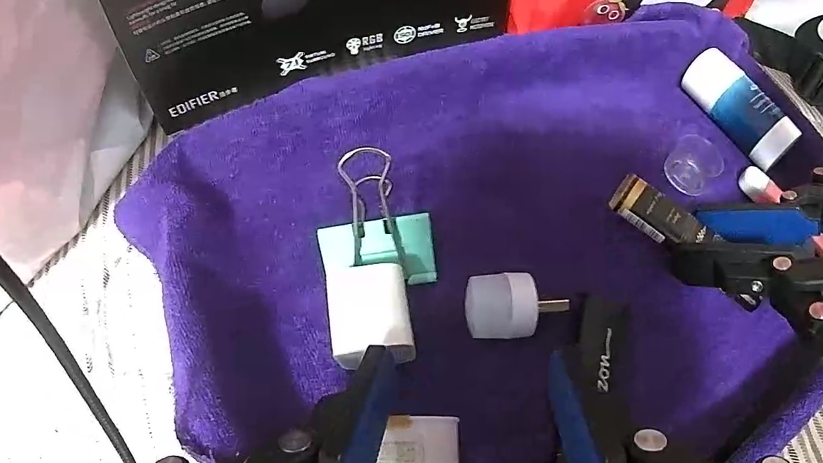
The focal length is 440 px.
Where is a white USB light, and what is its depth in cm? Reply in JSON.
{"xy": [501, 314], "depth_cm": 14.4}
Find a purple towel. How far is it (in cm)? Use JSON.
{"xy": [515, 122], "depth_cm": 20.8}
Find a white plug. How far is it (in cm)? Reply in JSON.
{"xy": [372, 311], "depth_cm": 13.2}
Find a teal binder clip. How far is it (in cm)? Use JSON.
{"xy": [401, 243], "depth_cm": 15.6}
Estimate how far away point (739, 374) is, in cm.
15.8
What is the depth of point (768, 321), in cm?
17.2
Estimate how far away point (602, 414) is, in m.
0.09
